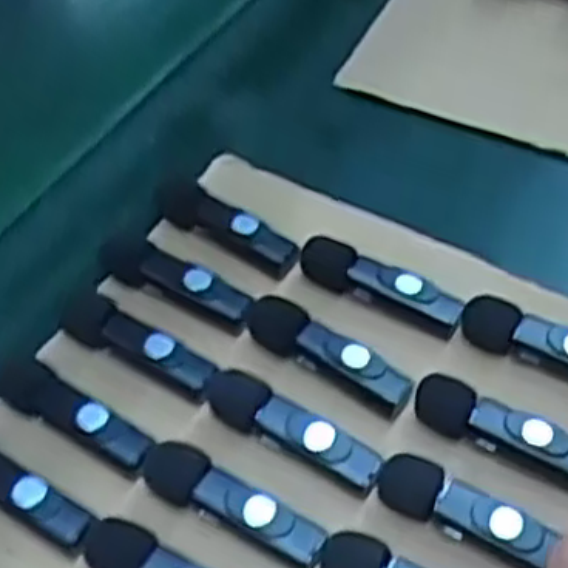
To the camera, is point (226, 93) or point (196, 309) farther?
point (226, 93)

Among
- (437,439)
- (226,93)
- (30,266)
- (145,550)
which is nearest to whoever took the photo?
(145,550)

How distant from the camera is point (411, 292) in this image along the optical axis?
1.256ft

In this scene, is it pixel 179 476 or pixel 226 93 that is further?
pixel 226 93

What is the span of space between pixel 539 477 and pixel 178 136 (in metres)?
0.222

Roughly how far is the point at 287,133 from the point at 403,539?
0.633 ft

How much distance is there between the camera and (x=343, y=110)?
464 millimetres

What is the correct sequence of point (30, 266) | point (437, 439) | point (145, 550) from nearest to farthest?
point (145, 550), point (437, 439), point (30, 266)

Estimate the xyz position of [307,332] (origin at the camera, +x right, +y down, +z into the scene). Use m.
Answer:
(0.009, 0.018, 0.369)

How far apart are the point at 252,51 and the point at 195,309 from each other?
6.63 inches

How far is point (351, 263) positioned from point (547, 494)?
0.373ft

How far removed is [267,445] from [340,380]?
0.036 metres

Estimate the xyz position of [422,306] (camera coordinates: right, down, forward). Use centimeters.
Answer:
(5.1, 0.8, 38.0)

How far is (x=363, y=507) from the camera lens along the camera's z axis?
0.338 meters

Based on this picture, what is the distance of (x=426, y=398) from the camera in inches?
14.03

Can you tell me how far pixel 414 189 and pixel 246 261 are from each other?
0.075 metres

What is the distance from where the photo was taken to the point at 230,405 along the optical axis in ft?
1.183

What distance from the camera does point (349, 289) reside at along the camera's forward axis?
39.0 cm

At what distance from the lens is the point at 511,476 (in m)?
0.344

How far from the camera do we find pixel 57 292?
1.293 feet

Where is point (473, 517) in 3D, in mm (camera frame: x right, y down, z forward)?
(60, 75, 322)

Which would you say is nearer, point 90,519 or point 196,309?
point 90,519

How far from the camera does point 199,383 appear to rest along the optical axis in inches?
14.24
